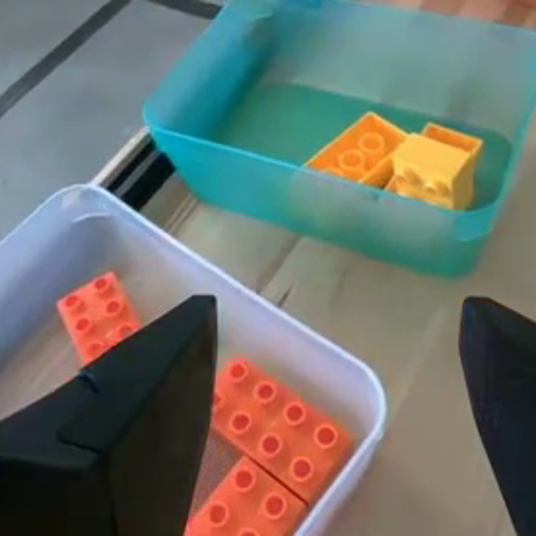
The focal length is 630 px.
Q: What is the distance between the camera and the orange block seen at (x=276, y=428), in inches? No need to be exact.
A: approximately 10 inches
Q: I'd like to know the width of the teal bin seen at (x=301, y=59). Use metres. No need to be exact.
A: approximately 0.14 metres
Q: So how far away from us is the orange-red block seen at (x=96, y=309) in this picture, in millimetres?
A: approximately 309 millimetres
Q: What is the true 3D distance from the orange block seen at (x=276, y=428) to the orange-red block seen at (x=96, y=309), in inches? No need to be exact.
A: approximately 4 inches
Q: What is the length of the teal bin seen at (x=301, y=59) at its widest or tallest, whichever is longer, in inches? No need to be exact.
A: approximately 8 inches
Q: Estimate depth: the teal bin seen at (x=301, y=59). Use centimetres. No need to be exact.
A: approximately 41 centimetres
